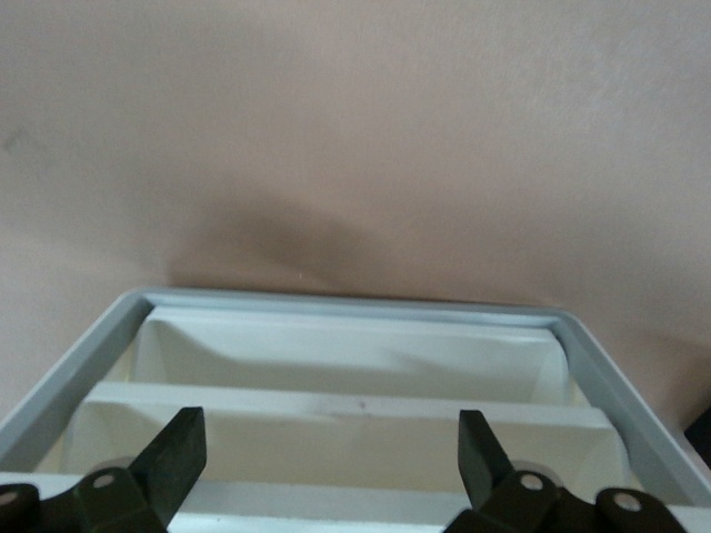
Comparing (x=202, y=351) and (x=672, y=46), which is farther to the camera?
(x=202, y=351)

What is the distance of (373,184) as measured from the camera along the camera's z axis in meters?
0.245

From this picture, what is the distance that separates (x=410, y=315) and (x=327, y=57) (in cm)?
15.2

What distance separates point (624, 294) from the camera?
0.271 m

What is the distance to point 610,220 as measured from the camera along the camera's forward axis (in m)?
0.248

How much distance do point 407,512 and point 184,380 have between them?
0.603ft

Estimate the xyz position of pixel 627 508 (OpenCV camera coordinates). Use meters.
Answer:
(0.059, 0.052, 0.094)

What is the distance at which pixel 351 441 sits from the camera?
206mm

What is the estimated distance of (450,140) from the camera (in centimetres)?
23.1

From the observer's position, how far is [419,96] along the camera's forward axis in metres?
0.221

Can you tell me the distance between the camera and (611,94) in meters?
0.216

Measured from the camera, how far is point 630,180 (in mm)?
237

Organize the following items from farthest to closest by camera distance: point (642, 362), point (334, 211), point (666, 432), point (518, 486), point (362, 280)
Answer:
1. point (642, 362)
2. point (362, 280)
3. point (334, 211)
4. point (666, 432)
5. point (518, 486)

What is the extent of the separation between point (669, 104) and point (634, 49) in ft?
0.115

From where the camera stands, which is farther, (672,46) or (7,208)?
(7,208)

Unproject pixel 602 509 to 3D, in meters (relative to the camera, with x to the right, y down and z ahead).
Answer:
(0.055, 0.054, 0.096)

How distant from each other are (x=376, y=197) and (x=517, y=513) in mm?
185

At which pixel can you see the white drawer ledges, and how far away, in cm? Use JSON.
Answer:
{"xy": [356, 405], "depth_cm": 20.3}
